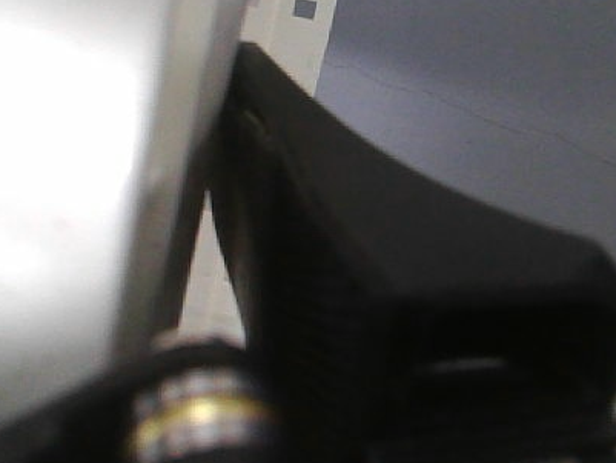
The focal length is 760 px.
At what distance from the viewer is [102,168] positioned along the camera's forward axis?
79mm

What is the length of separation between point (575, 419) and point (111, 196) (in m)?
0.049

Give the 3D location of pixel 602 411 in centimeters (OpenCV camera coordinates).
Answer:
(2.5, 1.5, 6.8)

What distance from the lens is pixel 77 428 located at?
0.062m

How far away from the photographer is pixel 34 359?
83 millimetres

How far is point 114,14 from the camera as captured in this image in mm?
75

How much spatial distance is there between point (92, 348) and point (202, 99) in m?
0.033

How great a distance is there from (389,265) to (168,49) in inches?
1.32

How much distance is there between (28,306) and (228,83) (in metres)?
0.045

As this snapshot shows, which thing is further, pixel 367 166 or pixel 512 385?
pixel 367 166

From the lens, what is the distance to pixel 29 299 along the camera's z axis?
82mm

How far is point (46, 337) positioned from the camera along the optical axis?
0.083 m

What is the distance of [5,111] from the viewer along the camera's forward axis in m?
0.079

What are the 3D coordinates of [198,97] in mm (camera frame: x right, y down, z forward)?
(-14, -17, 93)

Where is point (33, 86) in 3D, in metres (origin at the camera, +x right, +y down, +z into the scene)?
(-0.029, -0.015, 0.078)

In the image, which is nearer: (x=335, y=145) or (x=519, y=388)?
(x=519, y=388)

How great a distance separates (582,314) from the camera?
63 mm

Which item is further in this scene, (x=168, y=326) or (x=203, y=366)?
(x=168, y=326)

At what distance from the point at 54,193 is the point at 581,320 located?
5.3 cm

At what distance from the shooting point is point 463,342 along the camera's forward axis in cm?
6.3
